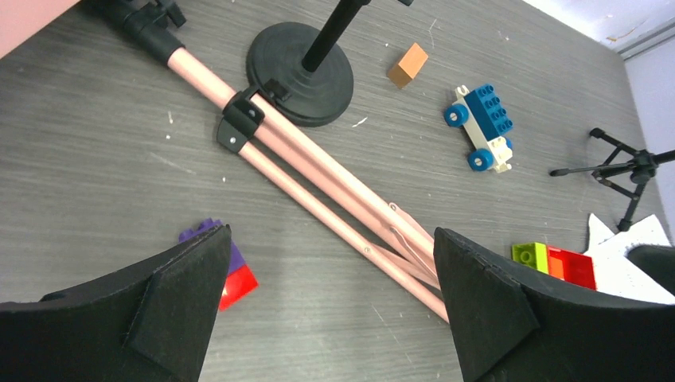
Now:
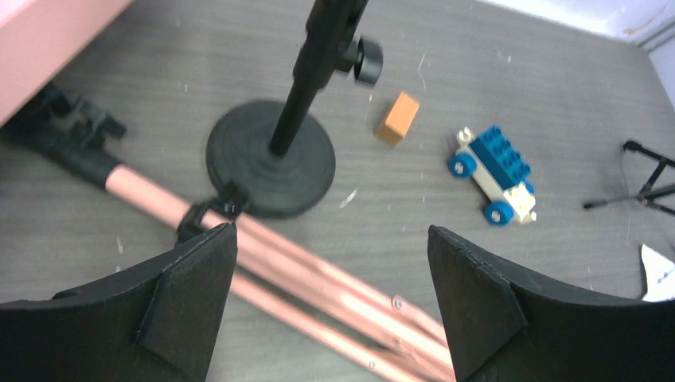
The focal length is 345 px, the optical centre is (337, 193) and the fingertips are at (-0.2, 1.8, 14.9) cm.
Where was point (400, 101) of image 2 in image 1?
[413, 50]
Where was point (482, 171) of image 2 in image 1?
[473, 121]
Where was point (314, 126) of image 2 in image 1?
[339, 54]
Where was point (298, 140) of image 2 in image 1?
[327, 62]
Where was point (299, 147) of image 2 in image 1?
[326, 68]
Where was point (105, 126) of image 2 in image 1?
[169, 13]
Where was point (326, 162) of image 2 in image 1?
[347, 86]
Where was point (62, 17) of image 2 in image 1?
out of view
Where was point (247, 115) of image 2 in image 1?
[286, 32]
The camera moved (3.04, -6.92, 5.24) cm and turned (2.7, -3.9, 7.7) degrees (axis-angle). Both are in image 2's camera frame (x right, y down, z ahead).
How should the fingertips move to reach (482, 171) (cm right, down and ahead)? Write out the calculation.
Match in image 1: (473, 121)
Lens distortion: small
Without the rotation = (473, 121) rotated by (-2.7, 3.9, -7.7) degrees = (489, 117)
Disparity in y = 117 - 171 = -54 px
Pixels from centre = 117 - 193 = -76 px
Depth = (focal length · move down - pixels from centre · move ahead) / disparity = (345 · (-6.92) - (-76) · 5.24) / (-54) = (-2387.4 - (-398.24)) / (-54) = -1989.16 / (-54) = 36.8 cm
Right of the camera ≈ 15.7 cm
Down from the camera ≈ -2.3 cm
Offset = (right, down, depth) - fingertips = (15.7, -2.3, 36.8) - (-0.2, 1.8, 14.9) = (15.9, -4.1, 21.9) cm
Between the fingers? no
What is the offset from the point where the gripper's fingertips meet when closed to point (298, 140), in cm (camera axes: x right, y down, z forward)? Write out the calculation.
Match in image 1: (327, 62)
Lens distortion: small
Without the rotation = (327, 62) rotated by (-2.7, 3.9, -7.7) degrees = (334, 81)
Disparity in y = 81 - 140 = -59 px
Pixels from centre = 81 - 193 = -112 px
Depth = (focal length · move down - pixels from centre · move ahead) / disparity = (345 · (-6.92) - (-112) · 5.24) / (-59) = (-2387.4 - (-586.88)) / (-59) = -1800.52 / (-59) = 30.5 cm
Right of the camera = (x - centre x) · depth / focal length = (298 - 337) · 30.5 / 345 = -3.4 cm
Down from the camera = (y - centre y) · depth / focal length = (140 - 193) · 30.5 / 345 = -4.7 cm
Offset = (right, down, depth) - fingertips = (-3.4, -4.7, 30.5) - (-0.2, 1.8, 14.9) = (-3.2, -6.5, 15.6) cm
Between the fingers? no
